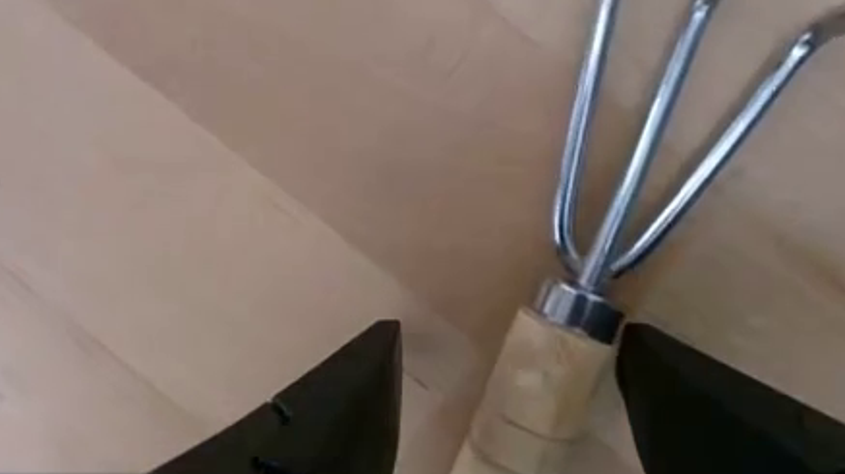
Query: Horizontally, relative to the three-pronged hand rake @ (658, 115), is the pale wooden handle @ (526, 422) left or right in the picture?
a: right
b: left
Result: b
Query: When the three-pronged hand rake @ (658, 115) is moved to the pale wooden handle @ (526, 422), is the motion up or down in the image?
a: down
b: up
Result: a
